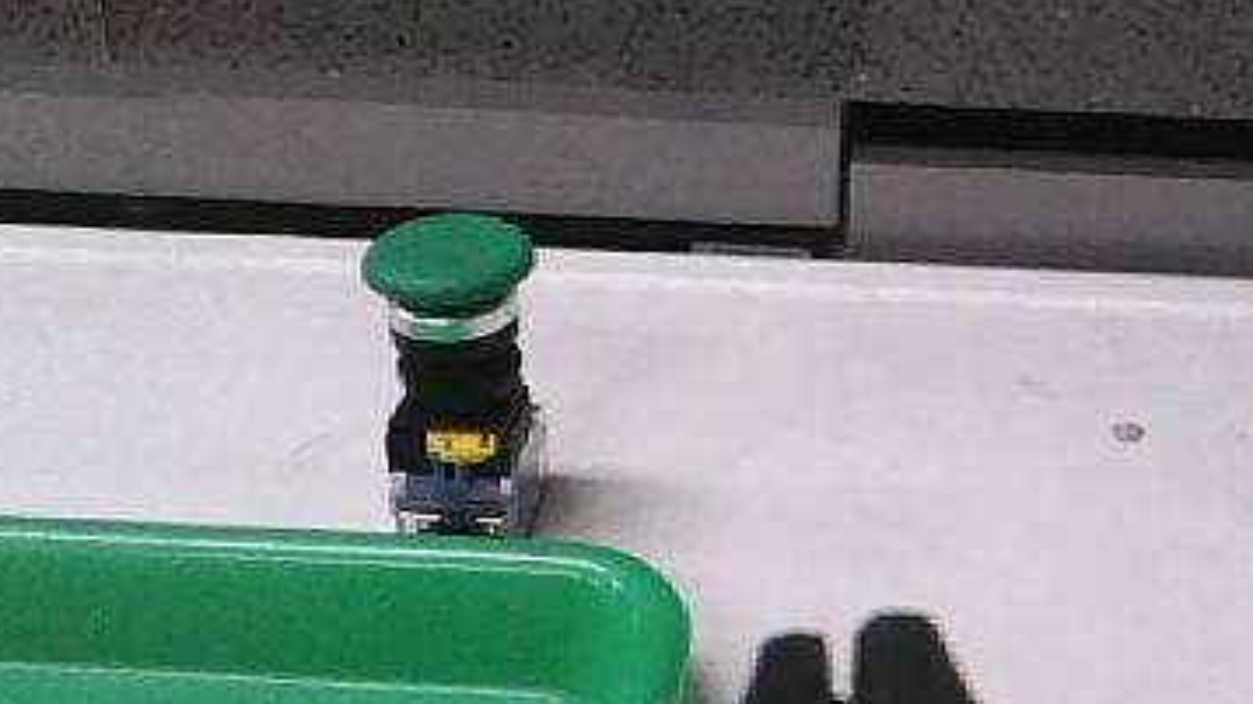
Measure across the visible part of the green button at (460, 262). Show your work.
Real span ≈ 3.7 cm
Edge pixels: (362, 262), (533, 262)
Span in the image = 533 − 362 = 171 px
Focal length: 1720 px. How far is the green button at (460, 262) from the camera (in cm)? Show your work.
Depth = focal length × real span ÷ span in the image = 1720 × 3.7 ÷ 171 = 37.2 cm
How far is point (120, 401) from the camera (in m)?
0.477
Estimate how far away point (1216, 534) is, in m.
0.430
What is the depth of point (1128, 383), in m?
0.492
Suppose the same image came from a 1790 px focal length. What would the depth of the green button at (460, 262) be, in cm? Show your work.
Depth = focal length × real span ÷ span in the image = 1790 × 3.7 ÷ 171 = 38.7 cm
